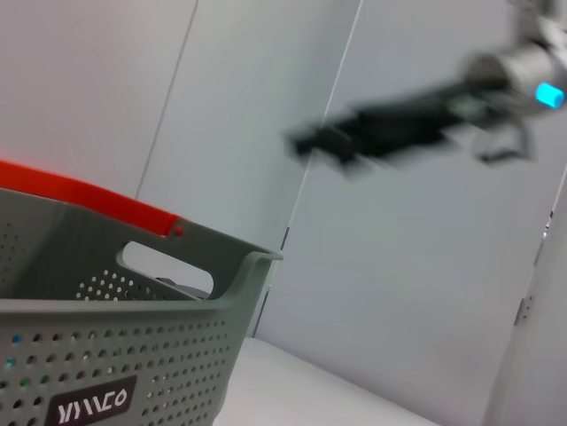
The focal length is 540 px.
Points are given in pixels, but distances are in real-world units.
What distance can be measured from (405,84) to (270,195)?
0.299 m

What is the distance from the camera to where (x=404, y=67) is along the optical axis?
3.061 feet

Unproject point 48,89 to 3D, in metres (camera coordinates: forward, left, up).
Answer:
(0.510, 0.215, 0.119)

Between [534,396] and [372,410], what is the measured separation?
241 mm

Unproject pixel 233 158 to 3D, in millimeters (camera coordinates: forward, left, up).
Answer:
(798, 66, 86)

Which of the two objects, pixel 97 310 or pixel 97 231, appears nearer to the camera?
pixel 97 310

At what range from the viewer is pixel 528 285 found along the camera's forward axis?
0.818 metres

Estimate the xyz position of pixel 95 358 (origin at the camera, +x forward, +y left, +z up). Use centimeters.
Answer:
(27.2, 9.1, -7.1)

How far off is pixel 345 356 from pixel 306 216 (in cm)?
25.0

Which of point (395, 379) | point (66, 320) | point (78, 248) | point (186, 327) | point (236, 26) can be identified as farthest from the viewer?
point (395, 379)

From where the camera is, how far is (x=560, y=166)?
0.820 meters

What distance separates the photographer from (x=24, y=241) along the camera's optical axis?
0.505 meters

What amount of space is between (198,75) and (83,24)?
18.4cm

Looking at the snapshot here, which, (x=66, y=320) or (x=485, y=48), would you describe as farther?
(x=485, y=48)

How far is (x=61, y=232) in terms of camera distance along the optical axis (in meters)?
0.529

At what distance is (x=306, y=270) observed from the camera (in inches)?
37.82

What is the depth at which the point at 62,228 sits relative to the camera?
530 millimetres

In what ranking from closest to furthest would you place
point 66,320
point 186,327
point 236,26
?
1. point 66,320
2. point 186,327
3. point 236,26

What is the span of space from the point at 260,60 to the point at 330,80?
23.5cm

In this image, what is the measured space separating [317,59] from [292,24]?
0.353ft

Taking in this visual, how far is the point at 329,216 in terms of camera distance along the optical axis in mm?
955

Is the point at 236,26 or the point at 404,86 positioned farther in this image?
the point at 404,86

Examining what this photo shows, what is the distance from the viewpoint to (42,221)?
51.5 centimetres
